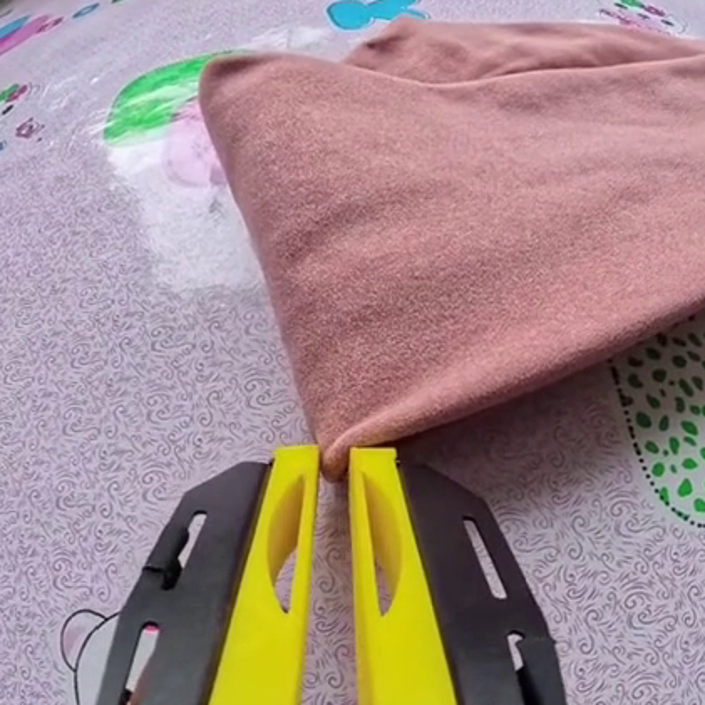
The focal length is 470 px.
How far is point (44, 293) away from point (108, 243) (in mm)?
62

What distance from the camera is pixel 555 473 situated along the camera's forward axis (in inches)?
8.85

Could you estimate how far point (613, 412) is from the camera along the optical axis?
238 mm

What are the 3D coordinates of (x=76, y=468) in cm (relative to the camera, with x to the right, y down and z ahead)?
(-16.6, 6.3, 24.5)

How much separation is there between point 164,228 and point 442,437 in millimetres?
246

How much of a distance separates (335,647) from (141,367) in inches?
7.81

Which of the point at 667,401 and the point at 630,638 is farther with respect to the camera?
the point at 667,401

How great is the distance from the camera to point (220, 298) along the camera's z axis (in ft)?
0.960

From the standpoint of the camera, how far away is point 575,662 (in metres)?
0.180

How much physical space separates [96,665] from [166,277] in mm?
247

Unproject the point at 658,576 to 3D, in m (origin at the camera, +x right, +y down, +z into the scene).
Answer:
(0.162, 0.106, 0.195)

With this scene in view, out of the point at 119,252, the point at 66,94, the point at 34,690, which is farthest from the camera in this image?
the point at 66,94

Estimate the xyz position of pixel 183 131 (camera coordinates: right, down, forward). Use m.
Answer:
(-0.144, -0.202, 0.387)

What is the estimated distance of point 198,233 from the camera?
322 millimetres

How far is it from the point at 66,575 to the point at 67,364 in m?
0.139

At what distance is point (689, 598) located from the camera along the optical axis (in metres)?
0.188

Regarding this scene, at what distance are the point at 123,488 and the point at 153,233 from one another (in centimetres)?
18.8

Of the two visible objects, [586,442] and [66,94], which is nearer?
[586,442]

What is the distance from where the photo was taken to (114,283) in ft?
1.013

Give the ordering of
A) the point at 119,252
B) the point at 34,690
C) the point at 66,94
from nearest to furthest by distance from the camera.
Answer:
the point at 34,690
the point at 119,252
the point at 66,94

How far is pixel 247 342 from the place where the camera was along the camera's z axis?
0.904 feet

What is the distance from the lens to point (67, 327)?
29.6cm

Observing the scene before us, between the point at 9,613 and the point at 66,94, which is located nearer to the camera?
the point at 9,613
